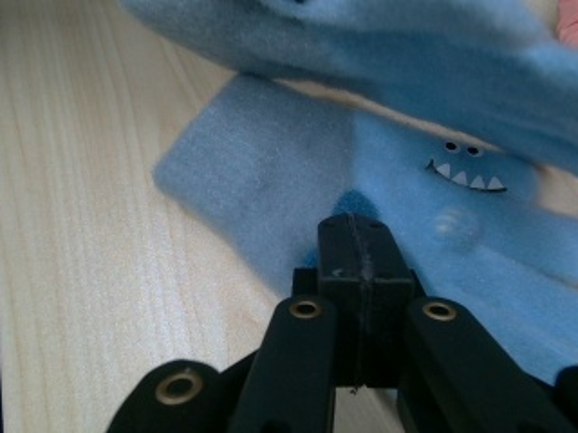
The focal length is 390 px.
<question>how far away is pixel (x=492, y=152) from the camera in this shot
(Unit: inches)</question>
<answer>That's 4.9 in.</answer>
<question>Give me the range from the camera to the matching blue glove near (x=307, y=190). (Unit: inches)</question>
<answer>Looks like 4.6 in.</answer>
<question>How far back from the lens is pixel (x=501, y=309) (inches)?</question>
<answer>I'd say 3.5 in.</answer>
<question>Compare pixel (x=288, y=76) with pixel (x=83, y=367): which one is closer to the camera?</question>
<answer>That's pixel (x=83, y=367).</answer>
